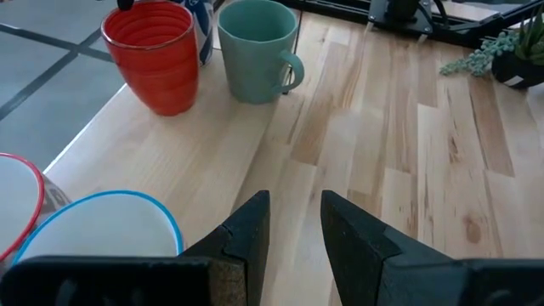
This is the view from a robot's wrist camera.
Aligning the claw with the teal green mug located at (257,25) in the gripper's own frame takes 1.2 in left and 3.6 in up.
In the left-right direction, the red mug located at (148,32) is displaced from the claw by 5.9 in left.
Measured in the wrist cam image, the red mug located at (148,32)'s vertical distance from the end effector's aim line is 3.1 in up.
Straight-line range from the fingertips to the red-and-white patterned mug located at (32,198): 6.2 in.
Along where the gripper points, the separation between its tips and the teal green mug located at (257,25) is 10.8 in.
Only counting the approach direction, the red mug located at (148,32) is forward of the fingertip plane by 9.2 in.
